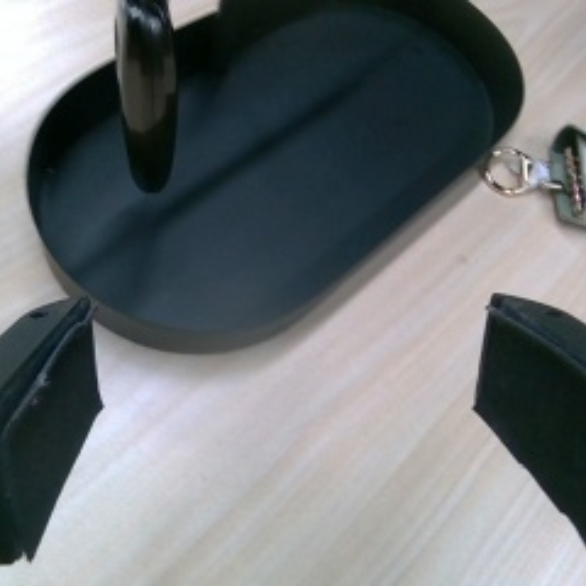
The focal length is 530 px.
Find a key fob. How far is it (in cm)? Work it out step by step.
Position in the image: (147, 94)
Endpoints: (120, 97), (176, 94)
Size in pixels = √((176 − 120)² + (97 − 94)²) = 56 px
Real size ≈ 1.9 cm
Depth = focal length × real size / size in pixels = 530 × 1.9 / 56 = 18.0 cm
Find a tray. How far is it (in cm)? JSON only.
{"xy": [269, 157], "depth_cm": 28.2}
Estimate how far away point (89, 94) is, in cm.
25.6
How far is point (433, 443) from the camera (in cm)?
23.1
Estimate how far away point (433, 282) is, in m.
0.266
